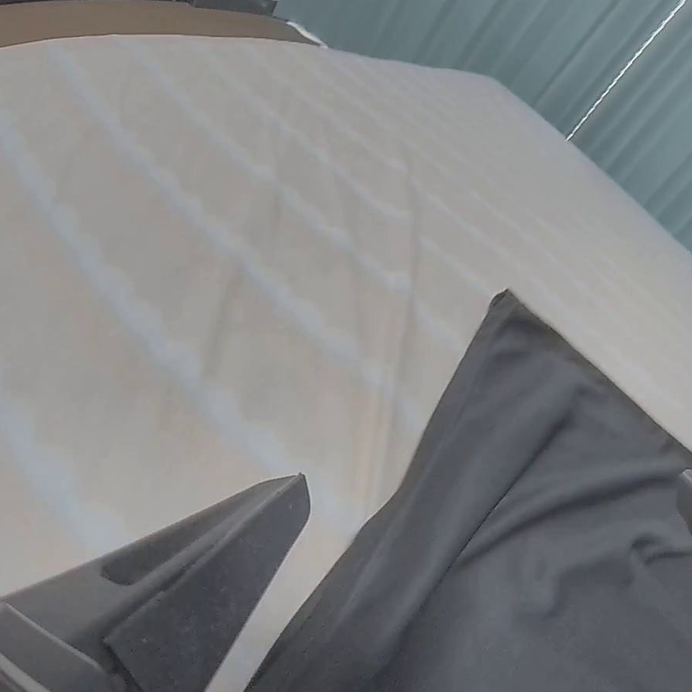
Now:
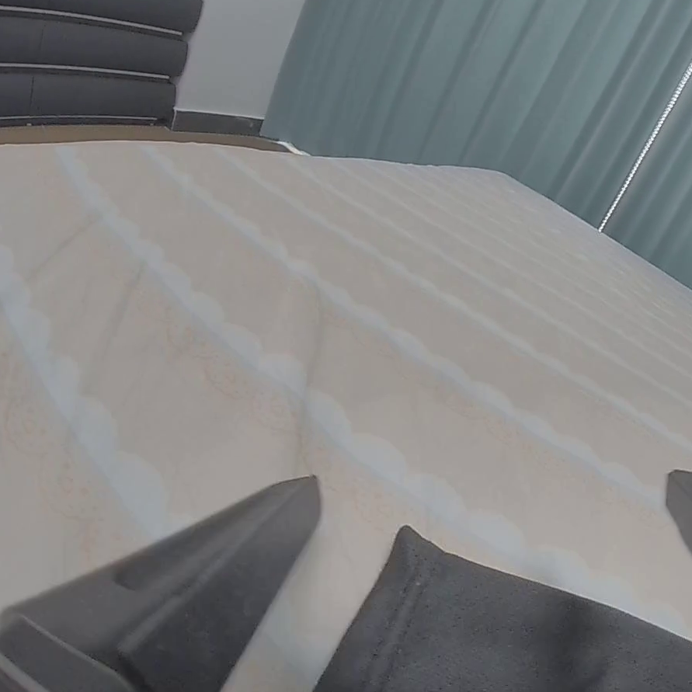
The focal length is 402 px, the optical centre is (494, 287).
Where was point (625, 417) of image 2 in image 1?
[544, 225]
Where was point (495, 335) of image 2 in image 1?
[483, 175]
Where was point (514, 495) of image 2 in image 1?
[486, 225]
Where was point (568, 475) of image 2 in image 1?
[510, 229]
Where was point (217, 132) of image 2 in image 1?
[233, 10]
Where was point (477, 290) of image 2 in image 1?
[474, 154]
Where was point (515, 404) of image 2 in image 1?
[490, 201]
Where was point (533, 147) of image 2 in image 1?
[527, 57]
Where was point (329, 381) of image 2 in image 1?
[417, 172]
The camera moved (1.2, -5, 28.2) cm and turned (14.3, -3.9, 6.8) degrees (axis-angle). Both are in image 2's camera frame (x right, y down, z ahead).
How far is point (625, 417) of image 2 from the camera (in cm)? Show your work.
In image 1: (544, 225)
Lens distortion: too large to triangulate
Depth ~ 27.0 cm
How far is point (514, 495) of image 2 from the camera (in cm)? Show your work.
In image 1: (486, 225)
Lens distortion: too large to triangulate
Depth ~ 16.6 cm
